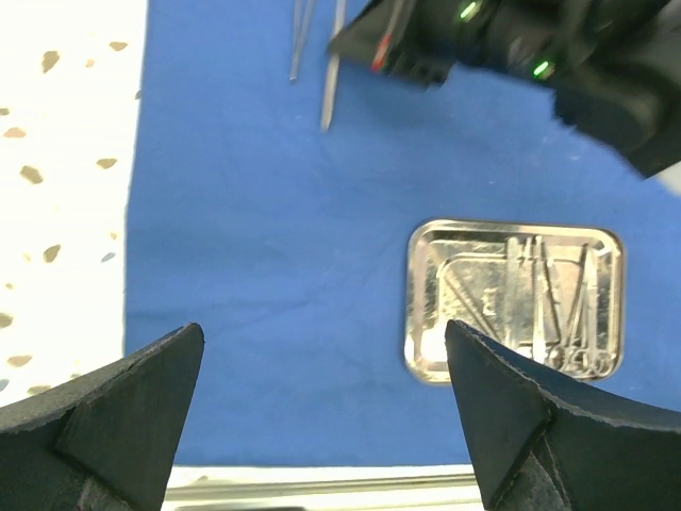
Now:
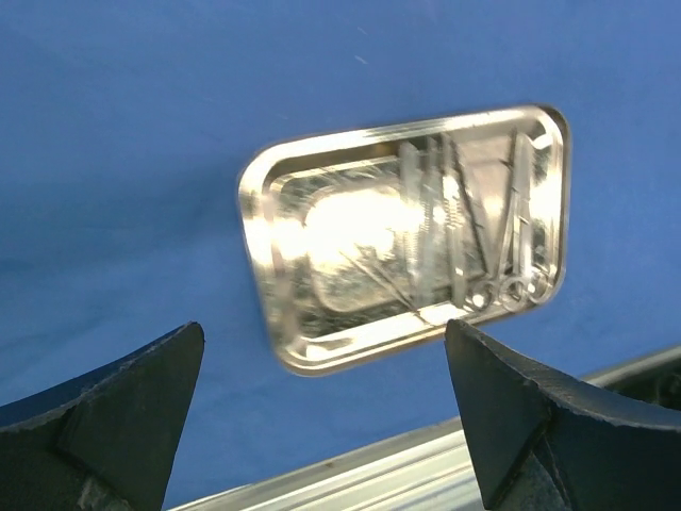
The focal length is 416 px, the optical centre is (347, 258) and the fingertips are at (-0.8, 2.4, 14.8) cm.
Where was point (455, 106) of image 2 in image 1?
[547, 220]
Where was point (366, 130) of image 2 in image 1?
[488, 223]
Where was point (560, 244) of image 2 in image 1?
[618, 333]
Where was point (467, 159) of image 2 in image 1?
[551, 255]
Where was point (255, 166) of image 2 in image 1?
[420, 231]
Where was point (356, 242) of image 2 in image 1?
[471, 294]
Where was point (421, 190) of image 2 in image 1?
[518, 269]
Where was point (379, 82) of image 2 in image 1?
[500, 197]
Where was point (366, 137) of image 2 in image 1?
[488, 227]
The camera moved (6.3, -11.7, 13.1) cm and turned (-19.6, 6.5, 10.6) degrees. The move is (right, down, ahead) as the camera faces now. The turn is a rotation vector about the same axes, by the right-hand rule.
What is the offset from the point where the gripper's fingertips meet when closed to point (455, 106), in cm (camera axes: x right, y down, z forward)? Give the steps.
Same point in image 1: (547, 220)
Lens distortion: small
Corrected for the turn = (547, 220) rotated by (19.6, -6.5, -10.6) degrees = (485, 36)
Disparity in y = 36 - 106 = -70 px
Pixels from centre = 36 - 258 = -222 px
Depth = (focal length * move down - pixels from centre * move ahead) / disparity = (416 * (-11.7) - (-222) * 13.1) / (-70) = (-4867.2 - (-2908.2)) / (-70) = -1959 / (-70) = 28.0 cm
Right of the camera = (x - centre x) * depth / focal length = (455 - 347) * 28.0 / 416 = 7.3 cm
Down from the camera = (y - centre y) * depth / focal length = (106 - 258) * 28.0 / 416 = -10.2 cm
Offset = (right, down, depth) - fingertips = (7.3, -10.2, 28.0) - (-0.8, 2.4, 14.8) = (8.1, -12.6, 13.2) cm
Between the fingers? no
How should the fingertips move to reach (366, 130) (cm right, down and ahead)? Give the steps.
Same point in image 1: (488, 223)
Lens distortion: small
Corrected for the turn = (488, 223) rotated by (19.6, -6.5, -10.6) degrees = (425, 50)
Disparity in y = 50 - 130 = -80 px
Pixels from centre = 50 - 258 = -208 px
Depth = (focal length * move down - pixels from centre * move ahead) / disparity = (416 * (-11.7) - (-208) * 13.1) / (-80) = (-4867.2 - (-2724.8)) / (-80) = -2142.4 / (-80) = 26.8 cm
Right of the camera = (x - centre x) * depth / focal length = (366 - 347) * 26.8 / 416 = 1.2 cm
Down from the camera = (y - centre y) * depth / focal length = (130 - 258) * 26.8 / 416 = -8.2 cm
Offset = (right, down, depth) - fingertips = (1.2, -8.2, 26.8) - (-0.8, 2.4, 14.8) = (2.0, -10.6, 12.0) cm
Between the fingers? no
